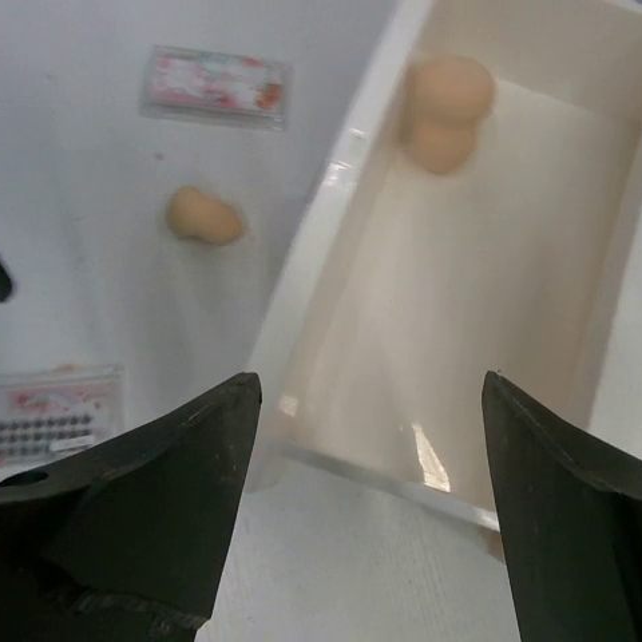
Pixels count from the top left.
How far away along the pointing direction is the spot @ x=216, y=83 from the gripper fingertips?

378 millimeters along the approach axis.

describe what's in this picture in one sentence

A wrist-camera view past two black gripper fingers of an open white box or drawer with tan rounded lumps in one corner, next to another tan lump and two clear, pink-printed flat packages on a white surface.

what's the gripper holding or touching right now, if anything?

nothing, it's empty

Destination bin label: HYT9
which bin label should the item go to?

HYT9

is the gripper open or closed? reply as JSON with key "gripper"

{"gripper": "open"}

